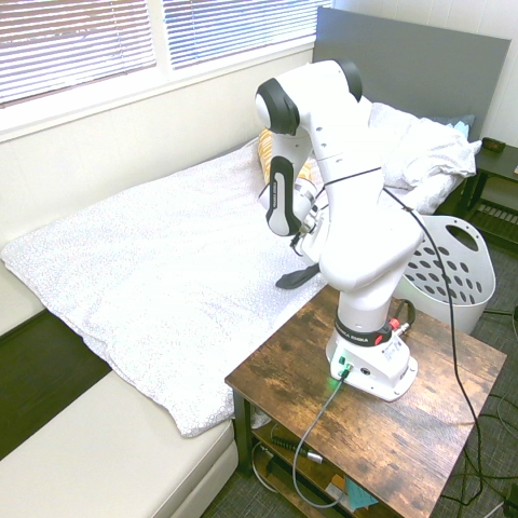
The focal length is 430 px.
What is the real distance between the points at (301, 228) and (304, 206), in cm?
11.9
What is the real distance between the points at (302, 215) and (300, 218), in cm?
1.3
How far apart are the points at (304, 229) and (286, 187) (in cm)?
25.2
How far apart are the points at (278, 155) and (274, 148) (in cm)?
2.3
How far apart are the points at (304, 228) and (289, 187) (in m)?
0.25
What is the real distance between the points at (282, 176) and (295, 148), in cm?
7.5
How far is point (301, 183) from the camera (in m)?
1.17
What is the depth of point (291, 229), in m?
1.13
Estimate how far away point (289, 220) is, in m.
1.11
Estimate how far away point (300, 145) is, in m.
0.98
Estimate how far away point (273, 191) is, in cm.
106.5
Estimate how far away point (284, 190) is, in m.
1.05
